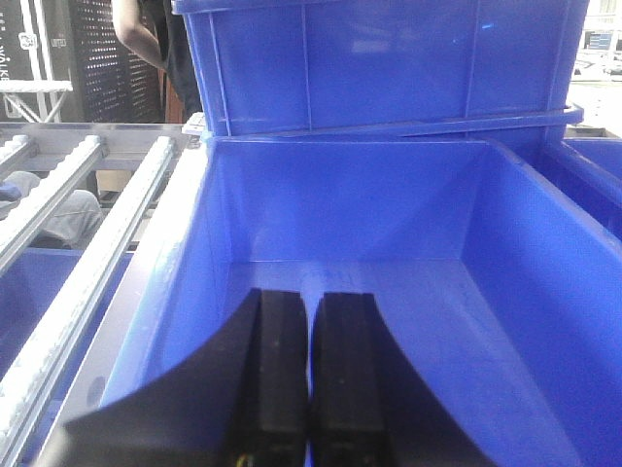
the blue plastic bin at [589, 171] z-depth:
51 centimetres
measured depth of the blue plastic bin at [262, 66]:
54 centimetres
